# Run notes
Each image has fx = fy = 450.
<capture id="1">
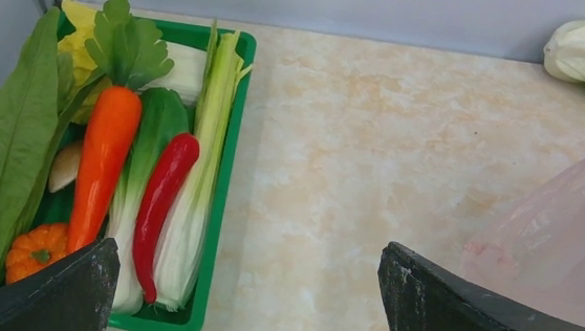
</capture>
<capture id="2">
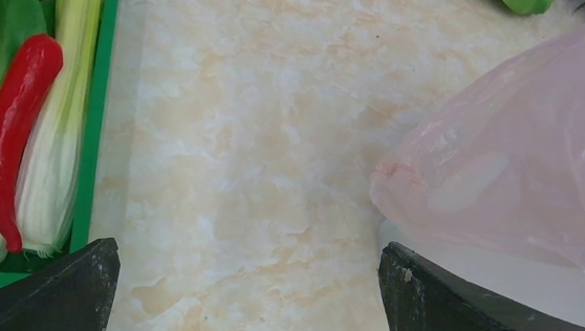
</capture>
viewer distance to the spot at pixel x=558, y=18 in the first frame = 658 millimetres.
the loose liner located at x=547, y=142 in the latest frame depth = 256 millimetres.
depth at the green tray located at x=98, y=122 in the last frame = 349 millimetres.
